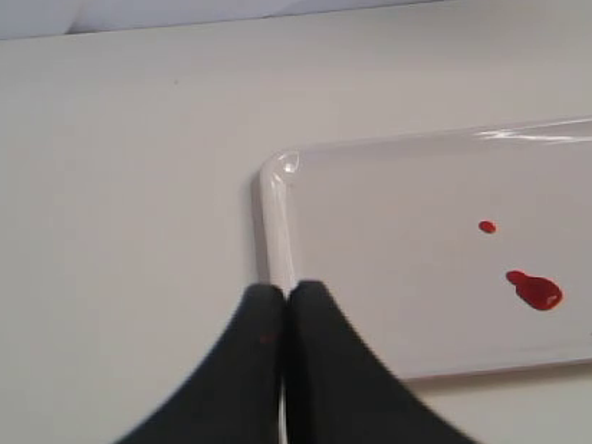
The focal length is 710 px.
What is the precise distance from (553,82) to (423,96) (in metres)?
0.097

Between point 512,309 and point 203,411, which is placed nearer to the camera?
point 203,411

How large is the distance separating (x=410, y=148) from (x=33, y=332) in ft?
0.828

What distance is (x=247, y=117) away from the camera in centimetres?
51.5

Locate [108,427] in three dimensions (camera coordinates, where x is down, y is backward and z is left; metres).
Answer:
(0.089, -0.314, 0.081)

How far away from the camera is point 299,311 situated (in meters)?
0.111

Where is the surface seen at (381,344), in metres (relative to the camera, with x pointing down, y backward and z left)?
(0.057, -0.339, -0.040)

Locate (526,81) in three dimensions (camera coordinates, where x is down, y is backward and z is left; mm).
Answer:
(-106, -529, -172)

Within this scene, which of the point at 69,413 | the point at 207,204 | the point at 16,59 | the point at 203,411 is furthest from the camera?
the point at 16,59

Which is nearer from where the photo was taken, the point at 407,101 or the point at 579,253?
the point at 579,253

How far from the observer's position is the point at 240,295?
370 mm

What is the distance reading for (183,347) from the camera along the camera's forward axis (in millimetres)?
346

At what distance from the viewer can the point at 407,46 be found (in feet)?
1.932

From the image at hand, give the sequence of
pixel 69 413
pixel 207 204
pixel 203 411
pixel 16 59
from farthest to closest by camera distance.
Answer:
pixel 16 59 → pixel 207 204 → pixel 69 413 → pixel 203 411

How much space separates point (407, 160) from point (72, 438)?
0.258 metres

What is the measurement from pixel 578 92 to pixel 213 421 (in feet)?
1.624

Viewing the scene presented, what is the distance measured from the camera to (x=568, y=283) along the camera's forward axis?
1.183 feet

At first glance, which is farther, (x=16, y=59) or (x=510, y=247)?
(x=16, y=59)

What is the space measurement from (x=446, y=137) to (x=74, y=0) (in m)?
0.376

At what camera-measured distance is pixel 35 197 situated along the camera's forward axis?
454 millimetres

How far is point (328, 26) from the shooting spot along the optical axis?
63.5cm

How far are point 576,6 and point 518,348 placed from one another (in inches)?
16.27

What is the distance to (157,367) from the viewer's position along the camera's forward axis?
33.8 centimetres
